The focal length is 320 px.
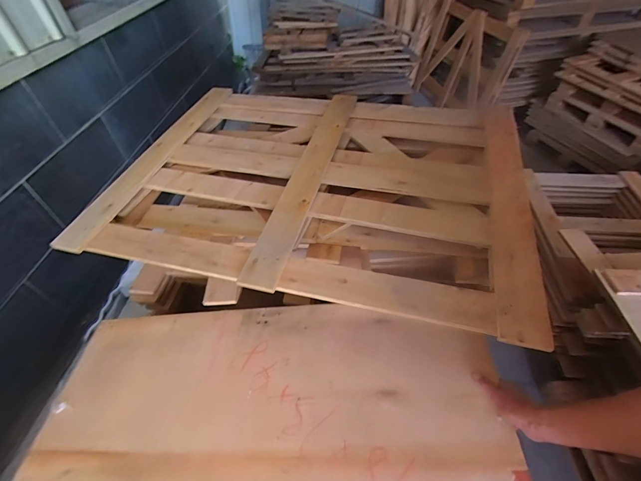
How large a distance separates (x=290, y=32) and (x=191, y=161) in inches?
81.56

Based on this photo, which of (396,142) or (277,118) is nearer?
(396,142)

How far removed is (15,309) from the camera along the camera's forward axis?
55.72 inches

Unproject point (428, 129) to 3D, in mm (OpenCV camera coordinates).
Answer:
(344, -355, 1028)

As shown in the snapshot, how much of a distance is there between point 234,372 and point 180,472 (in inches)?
7.82

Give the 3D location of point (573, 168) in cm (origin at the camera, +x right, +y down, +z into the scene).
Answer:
(178.1, -50.5, 226.4)

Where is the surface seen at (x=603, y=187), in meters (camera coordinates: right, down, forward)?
(1.437, -0.270, 1.630)

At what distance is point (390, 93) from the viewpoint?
267.4 cm

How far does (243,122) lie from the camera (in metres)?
1.162

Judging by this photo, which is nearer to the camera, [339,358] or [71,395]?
[339,358]

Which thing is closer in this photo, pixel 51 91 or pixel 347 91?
pixel 51 91

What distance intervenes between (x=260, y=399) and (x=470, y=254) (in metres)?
0.560

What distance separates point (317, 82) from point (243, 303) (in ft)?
7.620

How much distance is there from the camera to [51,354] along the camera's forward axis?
1.569m

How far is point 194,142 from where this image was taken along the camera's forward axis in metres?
1.049

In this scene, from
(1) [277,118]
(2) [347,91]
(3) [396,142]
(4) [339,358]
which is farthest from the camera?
(2) [347,91]

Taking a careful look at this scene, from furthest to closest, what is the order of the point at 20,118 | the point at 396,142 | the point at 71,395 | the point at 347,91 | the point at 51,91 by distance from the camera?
1. the point at 347,91
2. the point at 51,91
3. the point at 20,118
4. the point at 396,142
5. the point at 71,395

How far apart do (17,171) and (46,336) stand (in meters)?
0.778

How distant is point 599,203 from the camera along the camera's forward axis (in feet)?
5.387

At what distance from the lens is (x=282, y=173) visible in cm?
88.5

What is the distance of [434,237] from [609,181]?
1542 mm

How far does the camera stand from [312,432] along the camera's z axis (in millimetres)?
616

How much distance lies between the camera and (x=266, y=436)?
0.633 m
